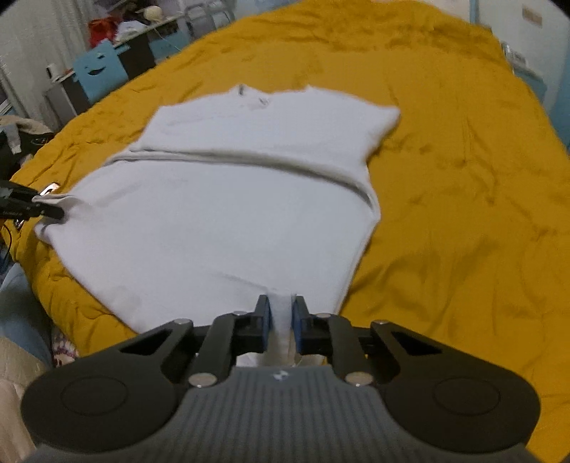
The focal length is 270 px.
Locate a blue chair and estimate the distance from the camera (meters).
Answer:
(100, 71), 1.356 meters

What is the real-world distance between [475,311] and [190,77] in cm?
93.7

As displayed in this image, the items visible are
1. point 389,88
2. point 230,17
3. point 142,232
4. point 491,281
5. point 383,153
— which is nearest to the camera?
point 491,281

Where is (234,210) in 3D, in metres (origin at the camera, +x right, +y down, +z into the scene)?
(-0.052, -0.033, 0.287)

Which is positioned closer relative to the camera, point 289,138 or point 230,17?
point 289,138

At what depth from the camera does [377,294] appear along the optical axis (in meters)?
0.20

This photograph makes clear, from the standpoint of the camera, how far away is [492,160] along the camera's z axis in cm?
29.8

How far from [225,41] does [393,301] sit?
126.1 centimetres

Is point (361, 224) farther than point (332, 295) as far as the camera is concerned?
Yes

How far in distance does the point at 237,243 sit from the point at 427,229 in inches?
7.36

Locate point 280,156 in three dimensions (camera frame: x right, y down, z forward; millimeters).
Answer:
(-1, -106, 322)

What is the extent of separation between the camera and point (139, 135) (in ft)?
1.64

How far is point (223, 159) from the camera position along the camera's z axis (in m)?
0.35

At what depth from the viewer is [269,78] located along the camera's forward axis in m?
0.58

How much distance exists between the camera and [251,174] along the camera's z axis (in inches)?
12.80

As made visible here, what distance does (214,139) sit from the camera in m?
0.39

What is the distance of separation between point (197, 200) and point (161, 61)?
2.28 metres

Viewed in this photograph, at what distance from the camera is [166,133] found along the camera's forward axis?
17.60 inches
